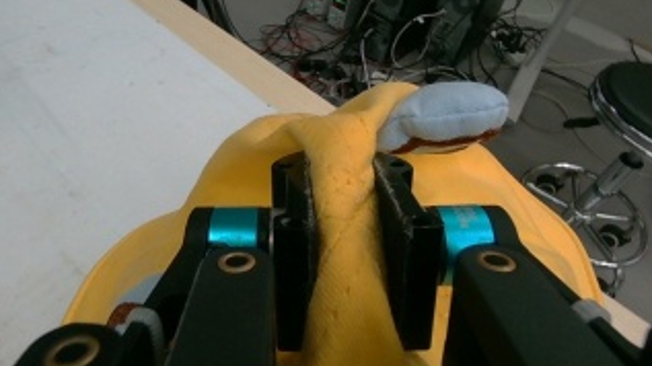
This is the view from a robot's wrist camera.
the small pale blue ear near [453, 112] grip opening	0.7 inches.
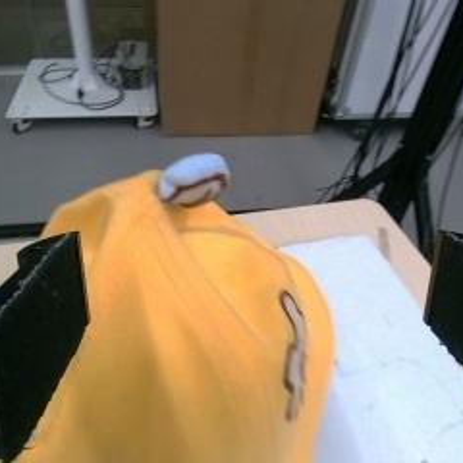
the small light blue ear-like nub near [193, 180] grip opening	1.2 inches.
